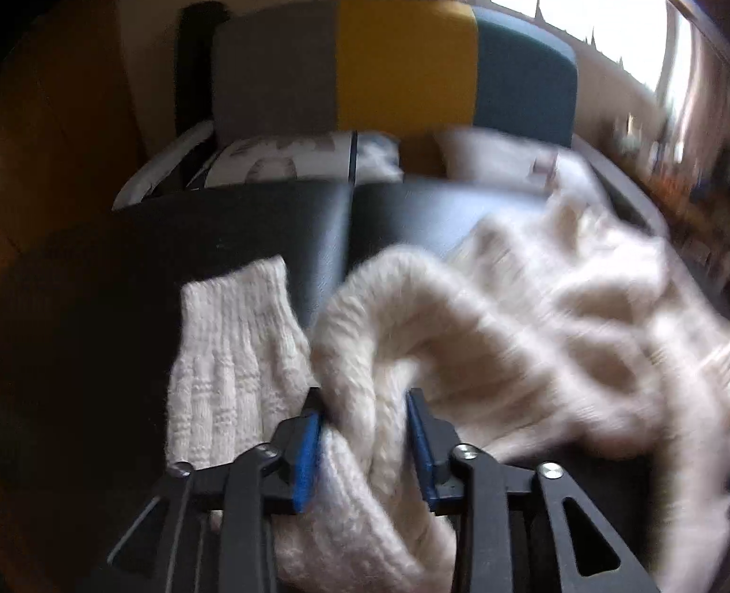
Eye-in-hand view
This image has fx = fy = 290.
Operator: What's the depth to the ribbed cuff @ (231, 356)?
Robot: The ribbed cuff @ (231, 356) lies at roughly 151 mm from the camera.
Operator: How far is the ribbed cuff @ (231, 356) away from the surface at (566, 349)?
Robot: The estimated distance from the surface at (566, 349) to the ribbed cuff @ (231, 356) is 206 mm.
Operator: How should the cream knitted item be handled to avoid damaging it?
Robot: It should be grasped gently and lifted without pulling or snagging the knit.
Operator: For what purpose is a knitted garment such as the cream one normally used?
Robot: Keeping the wearer warm
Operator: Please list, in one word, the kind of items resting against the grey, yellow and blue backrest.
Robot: Cushions
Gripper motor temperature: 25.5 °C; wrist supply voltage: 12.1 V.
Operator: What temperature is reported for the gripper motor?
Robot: 25.5 °C
